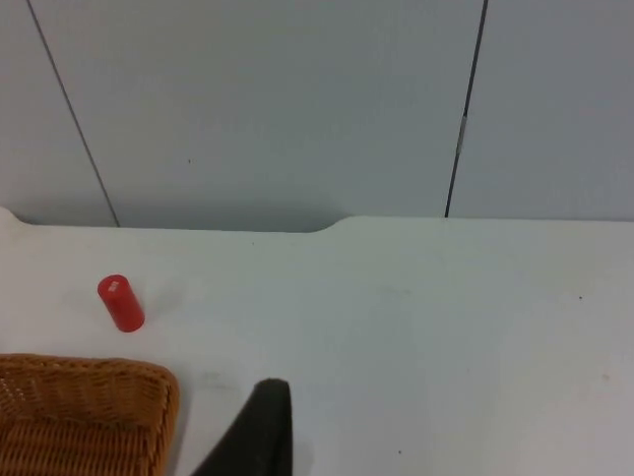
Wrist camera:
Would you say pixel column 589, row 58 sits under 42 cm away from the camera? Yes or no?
no
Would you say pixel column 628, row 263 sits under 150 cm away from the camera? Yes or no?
yes
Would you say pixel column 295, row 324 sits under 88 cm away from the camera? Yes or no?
yes
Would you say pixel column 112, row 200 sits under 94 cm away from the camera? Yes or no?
yes
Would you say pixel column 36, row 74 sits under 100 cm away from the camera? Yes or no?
yes
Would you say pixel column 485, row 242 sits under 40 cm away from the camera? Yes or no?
no
